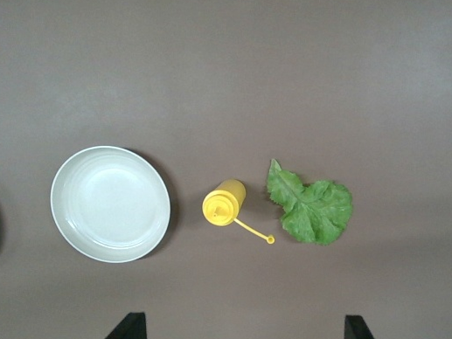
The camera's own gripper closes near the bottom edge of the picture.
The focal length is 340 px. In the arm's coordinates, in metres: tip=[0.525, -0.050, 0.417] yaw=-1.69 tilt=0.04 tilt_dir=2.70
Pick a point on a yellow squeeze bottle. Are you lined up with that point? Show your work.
Yellow squeeze bottle: at (222, 203)
Going straight down, the gripper lands at: (265, 196)
Gap right in the image ≈ -0.050 m
Gap up in the image ≈ 0.013 m (as if seen from straight overhead; perspective puts the point's pixel below the landing spot)
Image right, in the arm's axes = (cos(yaw), sin(yaw)) = (cos(-1.69), sin(-1.69)) = (-0.119, -0.993)
Image up, in the arm's axes = (-sin(yaw), cos(yaw)) = (0.993, -0.119)
Move = gap right × image right + gap up × image up = -0.050 × (-0.119, -0.993) + 0.013 × (0.993, -0.119) = (0.019, 0.048) m
New position = tip + move = (0.525, -0.050) + (0.019, 0.048) = (0.544, -0.002) m
Distance to move = √(0.019² + 0.048²) = 0.052 m
Lined up (within 0.02 m)? 0.052 ≥ 0.02, so no
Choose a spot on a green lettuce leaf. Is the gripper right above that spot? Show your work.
Green lettuce leaf: at (317, 209)
Going straight down, the gripper lands at: (265, 196)
Gap right in the image ≈ 0.088 m
Gap up in the image ≈ -0.021 m
Image right, in the arm's axes = (cos(yaw), sin(yaw)) = (cos(-1.69), sin(-1.69)) = (-0.119, -0.993)
Image up, in the arm's axes = (-sin(yaw), cos(yaw)) = (0.993, -0.119)
Move = gap right × image right + gap up × image up = 0.088 × (-0.119, -0.993) + (-0.021) × (0.993, -0.119) = (-0.031, -0.085) m
New position = tip + move = (0.525, -0.050) + (-0.031, -0.085) = (0.494, -0.135) m
Distance to move = √((-0.031)² + (-0.085)²) = 0.090 m
Lined up (within 0.02 m)? 0.090 ≥ 0.02, so no
